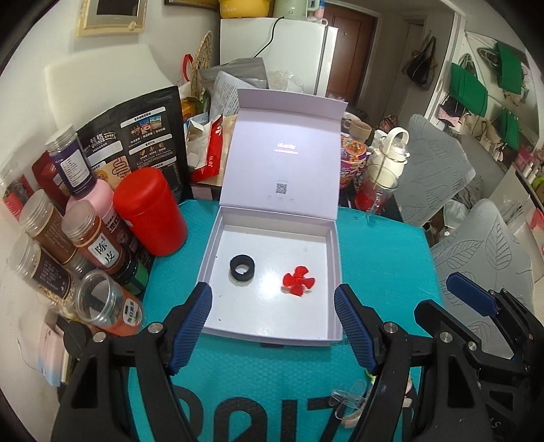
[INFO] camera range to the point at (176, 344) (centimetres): 6.4
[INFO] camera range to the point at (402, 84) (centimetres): 170.6
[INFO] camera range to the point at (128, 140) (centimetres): 27.7
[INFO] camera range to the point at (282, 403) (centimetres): 23.6
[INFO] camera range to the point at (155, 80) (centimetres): 37.9
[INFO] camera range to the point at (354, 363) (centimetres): 27.6
